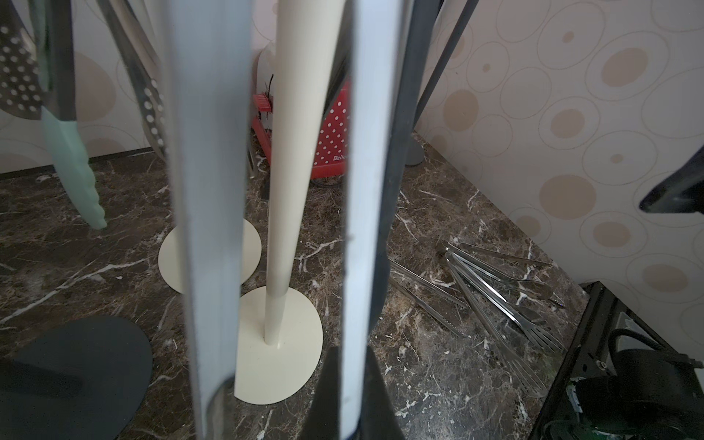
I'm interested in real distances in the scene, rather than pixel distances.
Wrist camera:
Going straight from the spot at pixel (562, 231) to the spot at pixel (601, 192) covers 115mm.
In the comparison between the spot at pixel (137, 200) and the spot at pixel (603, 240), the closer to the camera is the spot at pixel (137, 200).
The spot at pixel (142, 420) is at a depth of 260mm.
